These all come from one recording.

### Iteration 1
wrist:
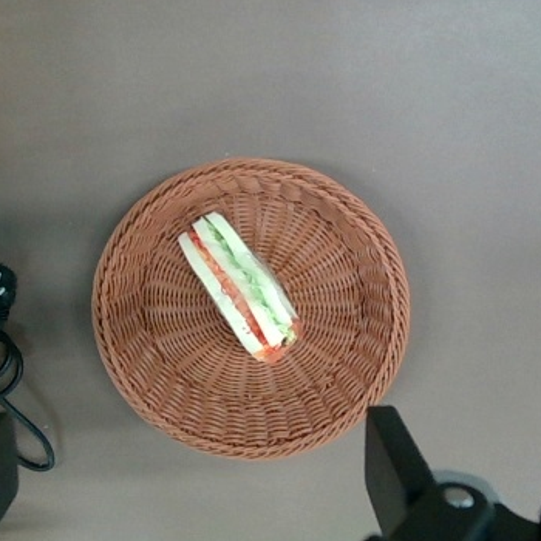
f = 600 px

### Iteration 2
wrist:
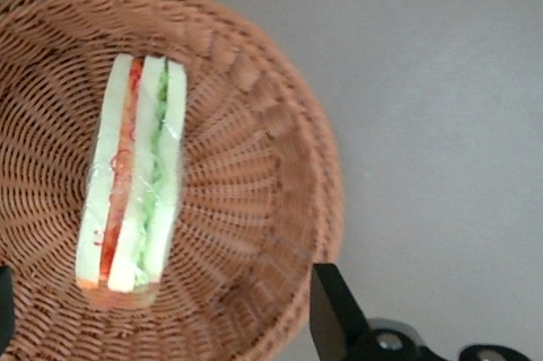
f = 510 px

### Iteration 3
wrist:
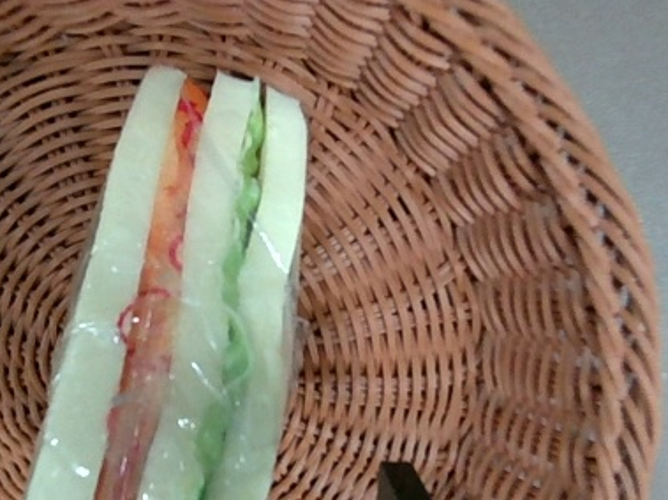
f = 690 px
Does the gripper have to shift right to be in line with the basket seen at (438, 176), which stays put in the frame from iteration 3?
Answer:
yes
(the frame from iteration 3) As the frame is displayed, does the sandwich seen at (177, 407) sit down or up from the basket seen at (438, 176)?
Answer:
down
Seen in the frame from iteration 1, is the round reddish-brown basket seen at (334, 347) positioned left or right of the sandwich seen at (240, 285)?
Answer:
right
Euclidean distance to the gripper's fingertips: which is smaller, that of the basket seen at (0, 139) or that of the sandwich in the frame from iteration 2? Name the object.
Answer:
the sandwich
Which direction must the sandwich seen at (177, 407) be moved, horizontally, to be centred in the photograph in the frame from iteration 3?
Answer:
right
